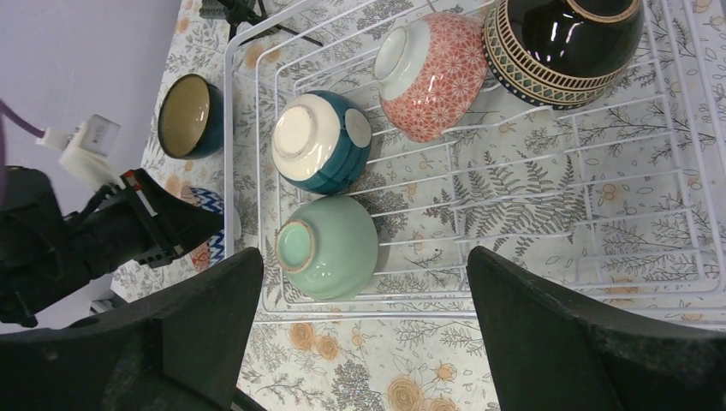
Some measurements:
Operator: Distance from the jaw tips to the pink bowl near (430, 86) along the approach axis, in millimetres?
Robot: 177 millimetres
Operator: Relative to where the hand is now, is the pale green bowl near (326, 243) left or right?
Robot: left
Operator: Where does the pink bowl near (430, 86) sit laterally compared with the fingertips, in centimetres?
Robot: right 5.0 centimetres
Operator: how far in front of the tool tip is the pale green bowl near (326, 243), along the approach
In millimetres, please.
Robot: 120 millimetres
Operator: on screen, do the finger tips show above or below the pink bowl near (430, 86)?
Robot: below
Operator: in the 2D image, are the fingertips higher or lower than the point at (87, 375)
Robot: higher
